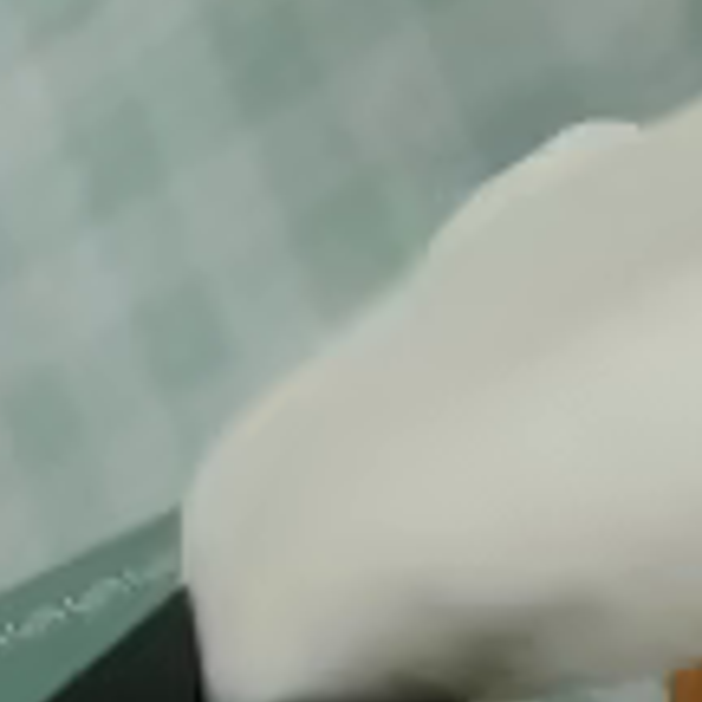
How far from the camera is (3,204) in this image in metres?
0.614

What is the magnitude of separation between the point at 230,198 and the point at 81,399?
4.21 inches

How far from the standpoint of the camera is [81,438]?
23.69 inches

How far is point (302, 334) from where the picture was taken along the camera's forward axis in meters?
0.554

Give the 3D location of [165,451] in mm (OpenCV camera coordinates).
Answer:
(-73, 40, 583)

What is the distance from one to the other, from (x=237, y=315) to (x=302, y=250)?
0.037 m

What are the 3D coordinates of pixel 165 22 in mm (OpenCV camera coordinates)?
(-72, -127, 571)

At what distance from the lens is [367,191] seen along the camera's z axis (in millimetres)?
540

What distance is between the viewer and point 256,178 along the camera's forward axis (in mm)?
561

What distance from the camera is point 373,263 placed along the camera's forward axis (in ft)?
1.773

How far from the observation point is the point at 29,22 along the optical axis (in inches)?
23.66

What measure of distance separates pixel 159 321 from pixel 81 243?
49 millimetres

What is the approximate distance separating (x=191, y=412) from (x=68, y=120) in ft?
0.427

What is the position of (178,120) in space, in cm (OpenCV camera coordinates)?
(-6.7, -9.0, 57.3)

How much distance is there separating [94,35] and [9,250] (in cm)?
9.7

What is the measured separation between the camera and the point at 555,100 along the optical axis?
0.506m

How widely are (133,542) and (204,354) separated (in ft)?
0.268

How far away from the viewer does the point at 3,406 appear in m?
0.621
